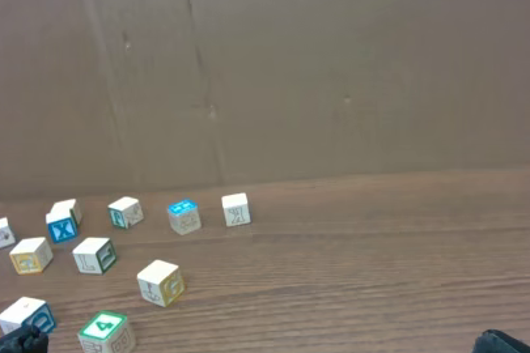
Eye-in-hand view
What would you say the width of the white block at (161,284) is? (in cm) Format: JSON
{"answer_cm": 4.5}

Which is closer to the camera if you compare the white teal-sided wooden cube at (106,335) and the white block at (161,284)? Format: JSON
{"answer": "white teal-sided wooden cube"}

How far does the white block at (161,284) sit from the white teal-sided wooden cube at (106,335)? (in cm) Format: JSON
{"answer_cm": 7.2}

